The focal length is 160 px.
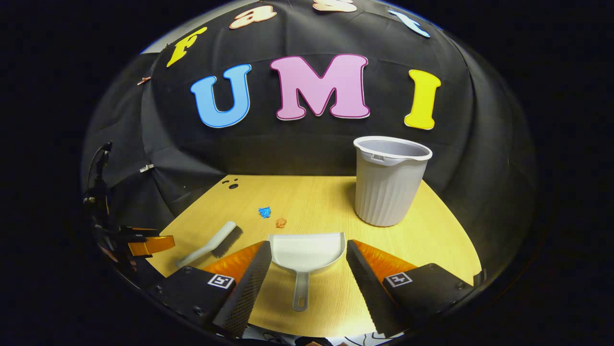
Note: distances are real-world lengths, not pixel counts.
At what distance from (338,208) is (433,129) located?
23.54 inches

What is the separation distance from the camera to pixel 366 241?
0.370 meters

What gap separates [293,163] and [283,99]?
333mm

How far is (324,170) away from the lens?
723 millimetres

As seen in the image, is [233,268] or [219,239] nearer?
[233,268]

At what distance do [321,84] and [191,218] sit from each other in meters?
0.790

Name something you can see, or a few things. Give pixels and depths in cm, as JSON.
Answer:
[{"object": "white dustpan", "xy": [306, 252], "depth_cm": 35.1}, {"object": "scraps", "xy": [264, 212], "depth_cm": 49.8}, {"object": "ribbed white garbage bin", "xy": [389, 180], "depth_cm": 32.6}, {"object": "broom", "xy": [211, 243], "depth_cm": 32.3}]

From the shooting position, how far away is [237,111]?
1.878 feet

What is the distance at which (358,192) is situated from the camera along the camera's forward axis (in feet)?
1.438

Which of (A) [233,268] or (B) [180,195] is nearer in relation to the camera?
(A) [233,268]

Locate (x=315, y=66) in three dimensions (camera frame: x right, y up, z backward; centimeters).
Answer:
(3.0, 47.5, -43.7)

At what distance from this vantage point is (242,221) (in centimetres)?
47.7

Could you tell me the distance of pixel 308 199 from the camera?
0.588m

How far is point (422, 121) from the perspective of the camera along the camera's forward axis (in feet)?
1.603

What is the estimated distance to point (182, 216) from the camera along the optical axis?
470mm

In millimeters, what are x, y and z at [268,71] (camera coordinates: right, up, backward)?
(-159, 479, -465)

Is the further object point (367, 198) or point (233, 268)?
point (367, 198)

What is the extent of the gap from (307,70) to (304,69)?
0.41 inches
